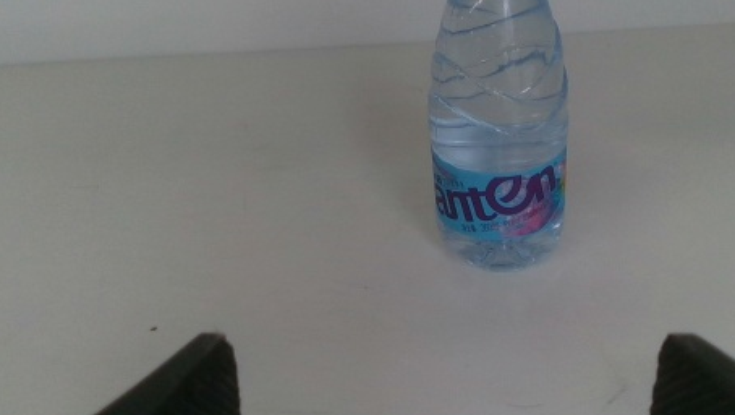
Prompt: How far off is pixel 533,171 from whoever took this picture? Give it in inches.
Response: 13.0

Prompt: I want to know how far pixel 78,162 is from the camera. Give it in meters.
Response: 0.509

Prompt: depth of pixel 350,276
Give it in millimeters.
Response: 379

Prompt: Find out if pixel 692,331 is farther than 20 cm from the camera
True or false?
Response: True.

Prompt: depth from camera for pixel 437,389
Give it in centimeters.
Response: 31.0

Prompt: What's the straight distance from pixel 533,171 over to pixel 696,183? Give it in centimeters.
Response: 13.6

